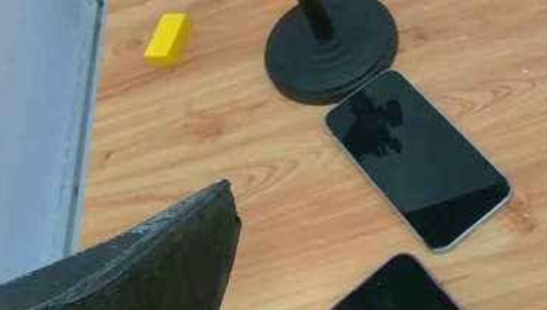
For my depth test, please say which of the surface at x=391, y=43 and the surface at x=534, y=125 is the farther object. Reply in plain English.
The surface at x=391, y=43 lies farther out.
For my depth test, please say which of the surface at x=462, y=303 and the surface at x=341, y=70 is the farther object. Reply in plain English.
The surface at x=341, y=70 lies farther out.
For my depth test, please say which of the surface at x=318, y=272 and the surface at x=334, y=48 is the farther object. Reply in plain English.
The surface at x=334, y=48 lies farther out.
Distance of the surface at x=442, y=50 from the lens? Roughly is fine. Reply in plain English.
Approximately 19 in.
Kindly provide the distance between the surface at x=334, y=48 and the surface at x=442, y=50. Roughly is fine. Reply in plain English.
About 3 in.
